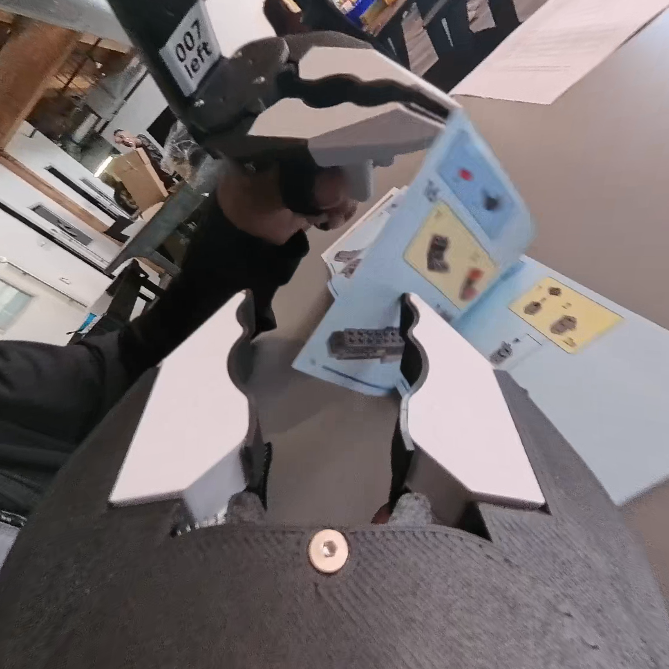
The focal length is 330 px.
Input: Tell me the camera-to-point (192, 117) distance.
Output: 19.1 centimetres, roughly.
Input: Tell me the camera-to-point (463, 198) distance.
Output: 15.2 centimetres, roughly.
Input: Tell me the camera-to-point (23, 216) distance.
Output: 429.4 centimetres, roughly.
